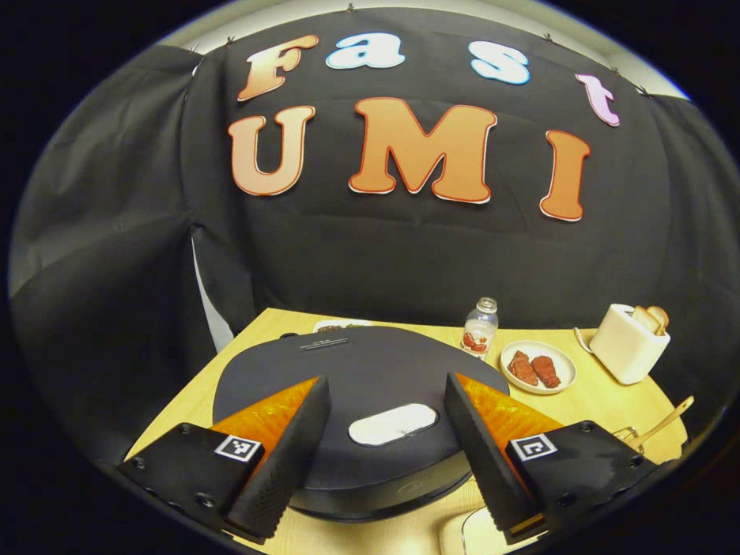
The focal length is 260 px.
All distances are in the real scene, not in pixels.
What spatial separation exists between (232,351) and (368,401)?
539 millimetres

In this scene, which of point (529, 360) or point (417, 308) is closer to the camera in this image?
point (529, 360)

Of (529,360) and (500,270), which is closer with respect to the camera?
(529,360)

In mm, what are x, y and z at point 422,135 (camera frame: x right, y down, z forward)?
(125, -403, 528)

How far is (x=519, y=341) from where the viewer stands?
555mm

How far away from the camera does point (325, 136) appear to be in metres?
0.570

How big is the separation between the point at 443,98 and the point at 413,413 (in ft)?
2.390

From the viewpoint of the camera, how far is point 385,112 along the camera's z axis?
51.4cm

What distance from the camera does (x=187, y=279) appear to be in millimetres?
777

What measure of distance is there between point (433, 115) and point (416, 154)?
0.136 meters

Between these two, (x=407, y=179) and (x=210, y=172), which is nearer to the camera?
(x=407, y=179)

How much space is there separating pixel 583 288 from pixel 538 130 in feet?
1.877

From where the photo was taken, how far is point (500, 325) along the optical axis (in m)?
0.702

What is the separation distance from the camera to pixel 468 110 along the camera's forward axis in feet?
1.566

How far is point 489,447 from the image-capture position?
6.7 centimetres

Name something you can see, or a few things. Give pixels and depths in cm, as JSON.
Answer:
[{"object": "pale button", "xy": [393, 424], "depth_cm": 12.5}, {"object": "rice cooker", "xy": [368, 371], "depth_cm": 18.3}]

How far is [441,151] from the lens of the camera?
0.538 m

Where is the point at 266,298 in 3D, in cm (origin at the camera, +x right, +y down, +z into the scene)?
(-38.9, 8.8, 89.2)
